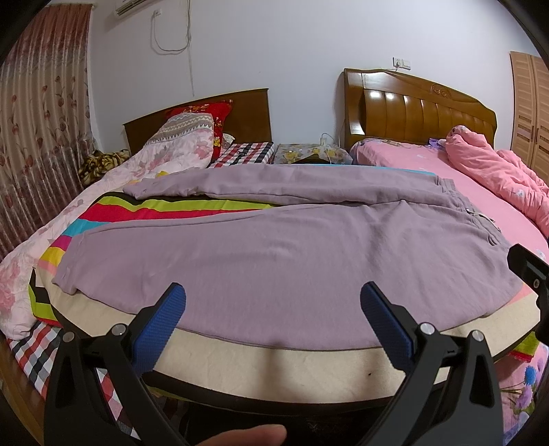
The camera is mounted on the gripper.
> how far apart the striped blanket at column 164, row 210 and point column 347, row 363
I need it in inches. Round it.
10 inches
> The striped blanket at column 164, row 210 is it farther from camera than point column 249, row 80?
No
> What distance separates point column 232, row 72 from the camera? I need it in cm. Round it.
76 centimeters
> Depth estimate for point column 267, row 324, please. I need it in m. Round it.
0.11 meters
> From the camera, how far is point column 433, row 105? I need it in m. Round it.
0.65 meters
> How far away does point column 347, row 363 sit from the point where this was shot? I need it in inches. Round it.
3 inches
